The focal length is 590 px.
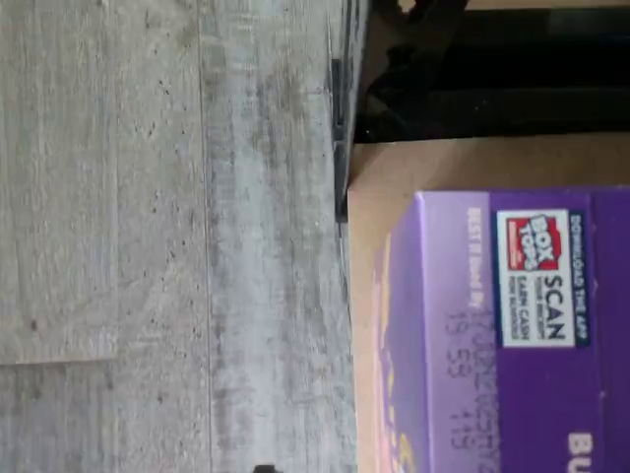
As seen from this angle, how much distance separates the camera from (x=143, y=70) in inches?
15.65

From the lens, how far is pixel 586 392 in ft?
0.347

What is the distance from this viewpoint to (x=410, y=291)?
12.6 centimetres

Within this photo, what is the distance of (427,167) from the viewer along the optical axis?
316 millimetres

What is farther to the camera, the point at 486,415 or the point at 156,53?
the point at 156,53

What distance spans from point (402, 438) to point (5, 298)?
0.325 m

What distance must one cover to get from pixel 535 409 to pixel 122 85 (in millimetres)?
363

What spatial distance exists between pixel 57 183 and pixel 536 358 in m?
0.358

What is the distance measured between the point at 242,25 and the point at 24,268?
0.701ft

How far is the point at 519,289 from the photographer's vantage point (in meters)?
0.108

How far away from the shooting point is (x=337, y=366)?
1.243 feet

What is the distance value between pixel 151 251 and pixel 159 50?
0.135 m

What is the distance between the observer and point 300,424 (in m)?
0.374

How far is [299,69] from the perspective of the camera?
39.9cm

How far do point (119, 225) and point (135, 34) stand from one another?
5.05 inches

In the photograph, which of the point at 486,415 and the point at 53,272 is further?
the point at 53,272

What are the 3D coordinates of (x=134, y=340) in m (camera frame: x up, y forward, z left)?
(-0.059, 0.378, 0.120)

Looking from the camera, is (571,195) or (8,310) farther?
(8,310)

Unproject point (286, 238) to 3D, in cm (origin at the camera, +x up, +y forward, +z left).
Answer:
(0.5, 38.7, 2.4)

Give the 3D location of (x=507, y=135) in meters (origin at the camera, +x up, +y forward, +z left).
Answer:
(0.059, 0.314, -0.097)

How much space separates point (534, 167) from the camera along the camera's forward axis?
1.030ft
